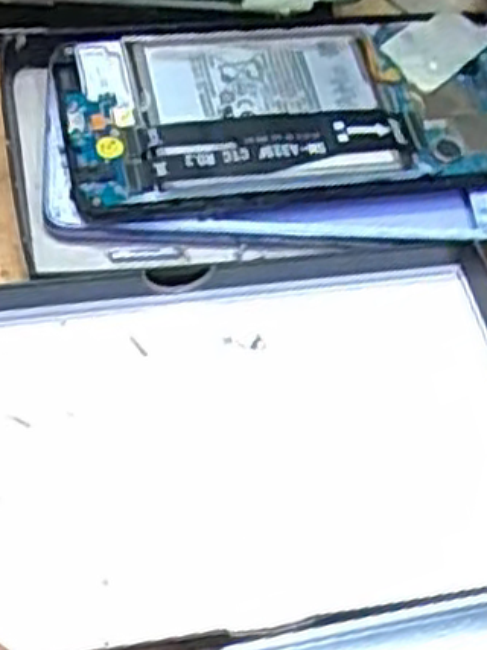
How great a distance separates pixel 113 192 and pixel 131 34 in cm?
6.6

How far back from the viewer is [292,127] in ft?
1.070

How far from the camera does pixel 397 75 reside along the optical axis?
348mm

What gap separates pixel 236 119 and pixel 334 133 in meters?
0.030

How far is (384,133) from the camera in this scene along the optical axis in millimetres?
332

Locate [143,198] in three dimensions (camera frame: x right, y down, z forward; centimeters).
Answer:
(-2.9, -3.7, 31.0)

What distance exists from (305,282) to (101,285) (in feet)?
0.201

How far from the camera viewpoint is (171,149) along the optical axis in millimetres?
318

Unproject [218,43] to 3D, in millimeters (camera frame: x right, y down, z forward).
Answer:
(-8, -91, 341)

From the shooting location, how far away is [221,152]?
0.319 meters

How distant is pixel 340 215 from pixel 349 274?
0.019 m

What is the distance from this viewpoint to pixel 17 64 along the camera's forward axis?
0.344 metres

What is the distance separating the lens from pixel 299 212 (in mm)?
322

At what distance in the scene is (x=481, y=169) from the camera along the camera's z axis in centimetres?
33.6

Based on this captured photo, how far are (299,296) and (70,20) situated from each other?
0.122 m

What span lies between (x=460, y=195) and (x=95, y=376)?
5.05 inches

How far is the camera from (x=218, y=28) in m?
0.348

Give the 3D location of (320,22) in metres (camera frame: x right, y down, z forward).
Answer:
(0.026, -0.102, 0.357)
